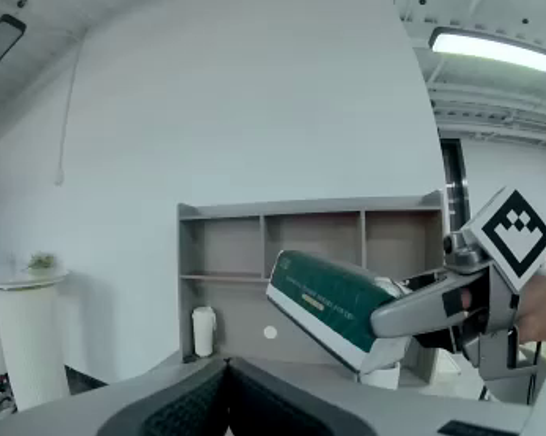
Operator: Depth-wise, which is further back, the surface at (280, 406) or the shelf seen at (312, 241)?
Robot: shelf seen at (312, 241)
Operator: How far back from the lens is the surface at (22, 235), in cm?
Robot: 116.6
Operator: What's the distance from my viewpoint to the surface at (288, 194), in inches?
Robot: 35.3
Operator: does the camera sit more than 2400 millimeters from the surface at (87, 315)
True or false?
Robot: False.
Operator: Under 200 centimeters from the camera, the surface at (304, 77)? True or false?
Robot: True.
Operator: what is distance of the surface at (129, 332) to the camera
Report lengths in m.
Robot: 0.934
